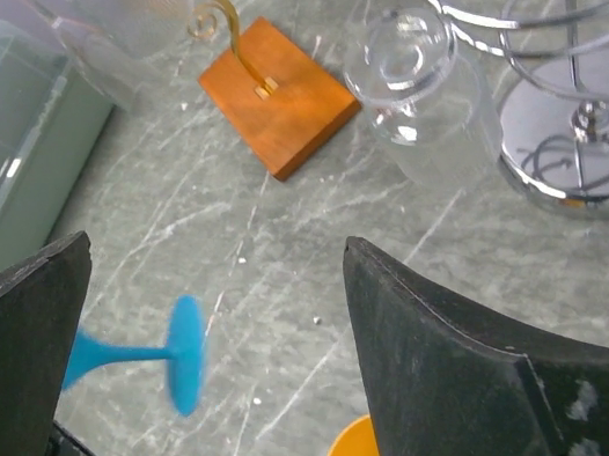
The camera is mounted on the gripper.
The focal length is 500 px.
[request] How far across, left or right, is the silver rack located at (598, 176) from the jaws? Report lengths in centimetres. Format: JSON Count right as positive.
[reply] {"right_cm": 28.0}
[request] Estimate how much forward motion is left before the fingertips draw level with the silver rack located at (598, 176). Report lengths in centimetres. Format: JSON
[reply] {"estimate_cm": 16.3}
